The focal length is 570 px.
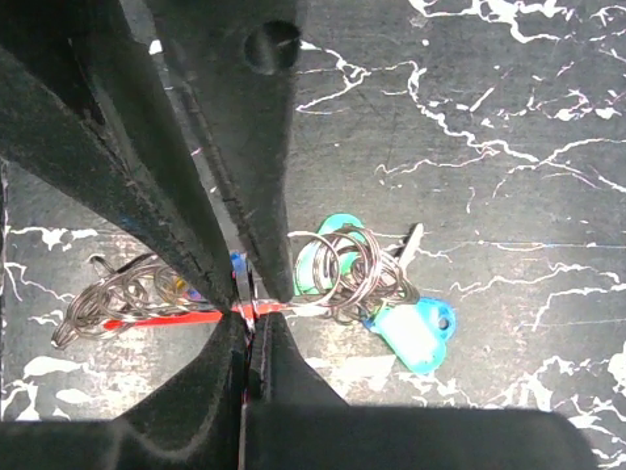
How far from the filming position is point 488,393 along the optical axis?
0.292m

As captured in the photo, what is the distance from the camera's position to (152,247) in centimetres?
11.1

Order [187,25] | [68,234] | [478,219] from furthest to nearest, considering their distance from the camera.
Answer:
[478,219] > [68,234] > [187,25]

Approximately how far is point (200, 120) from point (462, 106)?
0.238 m

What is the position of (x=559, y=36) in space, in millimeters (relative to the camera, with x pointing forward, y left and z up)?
(305, -128, 103)

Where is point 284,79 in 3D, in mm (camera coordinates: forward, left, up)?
(80, 4, 22)

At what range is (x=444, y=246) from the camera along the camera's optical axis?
0.962 feet

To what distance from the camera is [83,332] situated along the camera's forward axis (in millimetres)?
271

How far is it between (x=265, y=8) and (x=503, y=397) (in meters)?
0.271

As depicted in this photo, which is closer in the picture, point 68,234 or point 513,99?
point 68,234

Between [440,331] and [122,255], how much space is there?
162 millimetres

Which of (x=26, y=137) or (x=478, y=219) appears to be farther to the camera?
(x=478, y=219)

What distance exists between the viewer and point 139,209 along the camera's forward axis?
0.098m

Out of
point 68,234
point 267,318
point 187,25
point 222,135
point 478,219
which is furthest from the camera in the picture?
point 478,219

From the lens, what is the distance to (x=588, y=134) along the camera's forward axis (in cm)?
30.4

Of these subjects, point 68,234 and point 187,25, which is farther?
point 68,234

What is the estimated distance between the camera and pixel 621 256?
0.994ft

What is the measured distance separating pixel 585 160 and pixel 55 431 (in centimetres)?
31.7

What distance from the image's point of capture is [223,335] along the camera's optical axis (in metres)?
0.120

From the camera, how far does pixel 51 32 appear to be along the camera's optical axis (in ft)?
0.225

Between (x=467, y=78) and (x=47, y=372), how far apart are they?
257 millimetres

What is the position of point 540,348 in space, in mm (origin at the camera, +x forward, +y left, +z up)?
(296, -116, -59)

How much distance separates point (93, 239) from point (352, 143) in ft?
0.450
